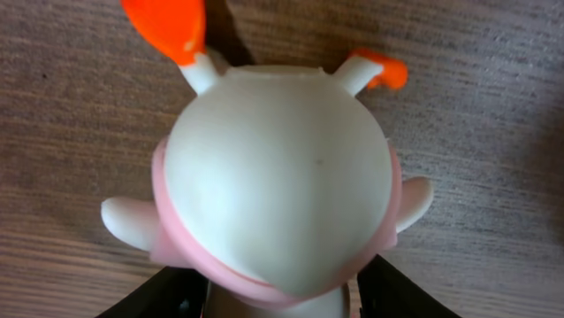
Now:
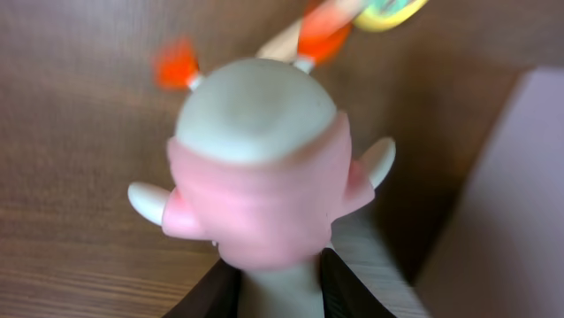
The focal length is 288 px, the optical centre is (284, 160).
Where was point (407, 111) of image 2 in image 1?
out of view
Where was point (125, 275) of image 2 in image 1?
[82, 238]
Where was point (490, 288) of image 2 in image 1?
out of view
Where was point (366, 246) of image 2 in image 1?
[536, 206]
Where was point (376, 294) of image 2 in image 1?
[515, 281]
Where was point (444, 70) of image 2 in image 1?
out of view
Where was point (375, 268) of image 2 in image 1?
[534, 244]
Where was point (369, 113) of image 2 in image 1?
out of view
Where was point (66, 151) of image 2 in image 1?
out of view
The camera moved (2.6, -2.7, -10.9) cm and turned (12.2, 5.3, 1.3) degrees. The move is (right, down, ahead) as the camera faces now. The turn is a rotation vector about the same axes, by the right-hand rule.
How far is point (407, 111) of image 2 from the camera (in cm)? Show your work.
Match in image 1: out of view, so can't triangulate
Depth by eye ≈ 18.5 cm
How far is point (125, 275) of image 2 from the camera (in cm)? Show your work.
Match in image 1: (82, 238)
Lens distortion: small
With the camera's turn undone = (82, 238) rotated by (-12.2, -5.3, -1.3) degrees = (20, 324)
Shift in x = 20 − 125 = -105 px
Pixels from centre = 20 − 284 = -264 px
Depth = (focal length × move right − pixels from centre × move ahead) / shift = (288 × 2.6 − (-264) × (-10.9)) / (-105) = (748.8 − 2877.6) / (-105) = -2128.8 / (-105) = 20.3 cm
